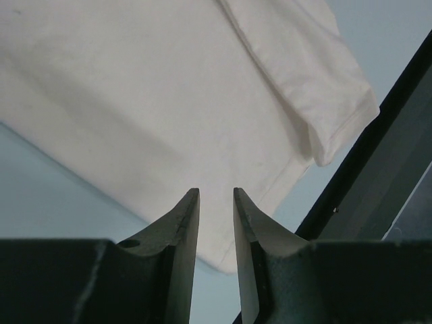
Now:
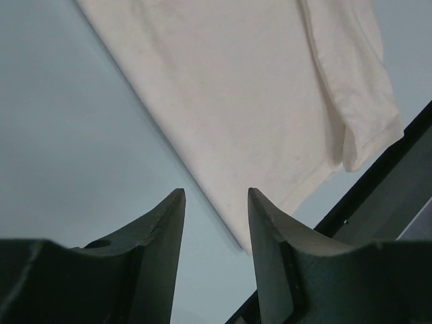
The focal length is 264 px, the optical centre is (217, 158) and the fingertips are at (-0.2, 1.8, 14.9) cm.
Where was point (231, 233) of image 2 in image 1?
[201, 260]
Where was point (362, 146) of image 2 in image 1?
[329, 136]
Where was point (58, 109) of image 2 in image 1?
out of view
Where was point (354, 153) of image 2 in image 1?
[320, 147]
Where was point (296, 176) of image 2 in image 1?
[263, 183]
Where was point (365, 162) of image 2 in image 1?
[338, 152]
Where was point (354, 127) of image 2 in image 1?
[313, 120]
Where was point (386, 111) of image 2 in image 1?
[354, 89]
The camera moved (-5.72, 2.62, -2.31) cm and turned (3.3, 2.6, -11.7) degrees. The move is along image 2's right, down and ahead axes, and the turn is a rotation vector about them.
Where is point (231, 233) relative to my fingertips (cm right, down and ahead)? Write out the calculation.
In image 1: (201, 260)
Lens distortion: small
Without the rotation = (201, 260) rotated by (-3.3, -2.6, 11.7) degrees = (166, 272)
Disparity in x = 166 − 231 = -65 px
Pixels from centre = 166 − 217 = -51 px
Depth = (focal length × move right − pixels from centre × move ahead) ÷ disparity = (264 × (-5.72) − (-51) × (-2.31)) ÷ (-65) = (-1510.08 − 117.81) ÷ (-65) = -1627.89 ÷ (-65) = 25.0 cm
Right of the camera = (x − centre x) × depth ÷ focal length = (231 − 217) × 25.0 ÷ 264 = 1.3 cm
Down from the camera = (y − centre y) × depth ÷ focal length = (233 − 158) × 25.0 ÷ 264 = 7.1 cm
Offset = (right, down, depth) − fingertips = (1.3, 7.1, 25.0) − (-0.2, 1.8, 14.9) = (1.5, 5.3, 10.1) cm
Is that point where the fingertips would close? no
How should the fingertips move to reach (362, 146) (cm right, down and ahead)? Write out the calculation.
In image 1: (329, 136)
Lens distortion: small
Without the rotation = (329, 136) rotated by (-3.3, -2.6, 11.7) degrees = (316, 173)
Disparity in x = 316 − 362 = -46 px
Pixels from centre = 316 − 217 = 99 px
Depth = (focal length × move right − pixels from centre × move ahead) ÷ disparity = (264 × (-5.72) − 99 × (-2.31)) ÷ (-46) = (-1510.08 − (-228.69)) ÷ (-46) = -1281.39 ÷ (-46) = 27.9 cm
Right of the camera = (x − centre x) × depth ÷ focal length = (362 − 217) × 27.9 ÷ 264 = 15.3 cm
Down from the camera = (y − centre y) × depth ÷ focal length = (146 − 158) × 27.9 ÷ 264 = -1.3 cm
Offset = (right, down, depth) − fingertips = (15.3, -1.3, 27.9) − (-0.2, 1.8, 14.9) = (15.5, -3.1, 13.0) cm
Is that point where the fingertips would close? no
